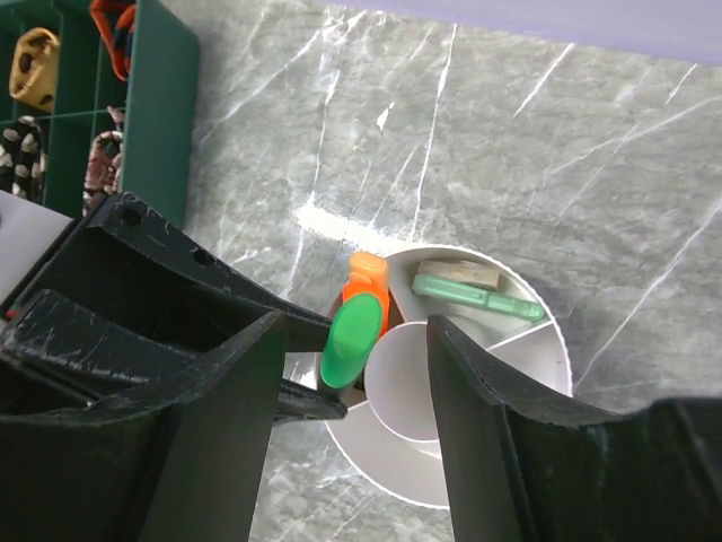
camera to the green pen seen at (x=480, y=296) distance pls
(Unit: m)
About 0.282 m.
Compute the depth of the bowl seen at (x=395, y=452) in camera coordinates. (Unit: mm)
About 291 mm.
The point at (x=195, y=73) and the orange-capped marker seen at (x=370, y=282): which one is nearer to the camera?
The orange-capped marker seen at (x=370, y=282).
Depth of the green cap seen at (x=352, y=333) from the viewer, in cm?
About 14.5 cm.
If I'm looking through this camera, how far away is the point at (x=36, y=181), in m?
About 0.454 m.
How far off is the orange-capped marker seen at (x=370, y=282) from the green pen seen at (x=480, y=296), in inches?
About 3.2 in.
